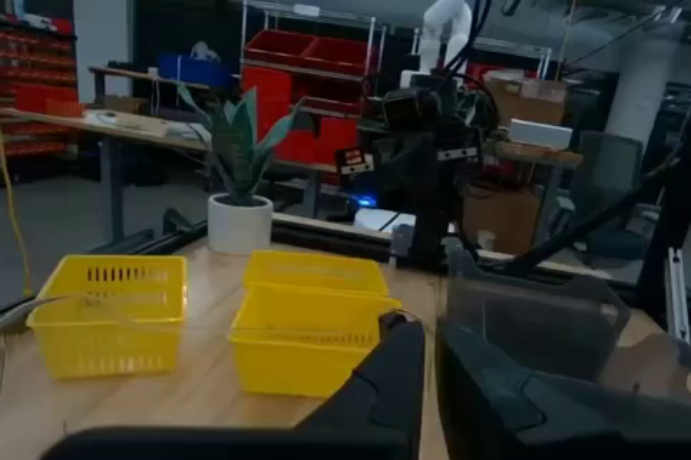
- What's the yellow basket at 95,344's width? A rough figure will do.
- approximately 13 centimetres
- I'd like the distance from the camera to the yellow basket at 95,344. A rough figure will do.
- approximately 37 centimetres
